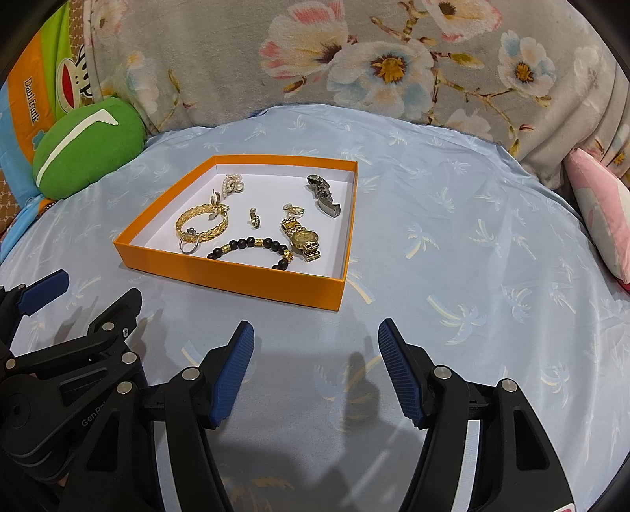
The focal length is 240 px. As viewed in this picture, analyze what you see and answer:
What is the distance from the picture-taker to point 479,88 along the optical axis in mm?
320

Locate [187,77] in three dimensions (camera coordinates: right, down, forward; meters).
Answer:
(-0.292, -0.425, 0.372)

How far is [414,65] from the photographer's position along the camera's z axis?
0.328 m

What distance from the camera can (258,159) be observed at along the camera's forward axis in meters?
0.303

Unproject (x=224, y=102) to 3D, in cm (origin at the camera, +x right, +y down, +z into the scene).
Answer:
(-21.2, -37.3, 44.2)

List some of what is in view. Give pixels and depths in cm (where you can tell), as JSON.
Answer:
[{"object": "orange box", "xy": [237, 276], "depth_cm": 15.7}, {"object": "silver ring", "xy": [188, 244]}, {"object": "dark metal watch", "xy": [325, 192], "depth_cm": 26.5}, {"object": "floral blanket", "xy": [354, 59], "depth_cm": 34.6}, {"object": "gold chain bracelet", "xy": [203, 225]}, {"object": "pink pillow", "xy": [601, 212]}]

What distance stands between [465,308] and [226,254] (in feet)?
0.673

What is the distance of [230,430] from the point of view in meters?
0.104

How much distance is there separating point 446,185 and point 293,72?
0.372m

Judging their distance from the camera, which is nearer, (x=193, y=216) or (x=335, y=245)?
(x=335, y=245)

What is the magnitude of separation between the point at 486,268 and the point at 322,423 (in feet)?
0.664

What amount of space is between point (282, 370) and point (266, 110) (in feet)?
1.719

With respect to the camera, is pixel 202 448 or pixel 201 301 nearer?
pixel 202 448

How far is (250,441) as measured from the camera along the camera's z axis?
101 millimetres

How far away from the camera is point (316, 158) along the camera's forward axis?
0.966 feet

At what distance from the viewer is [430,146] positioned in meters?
0.371

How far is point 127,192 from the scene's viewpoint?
12.10 inches

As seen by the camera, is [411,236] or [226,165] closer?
[411,236]
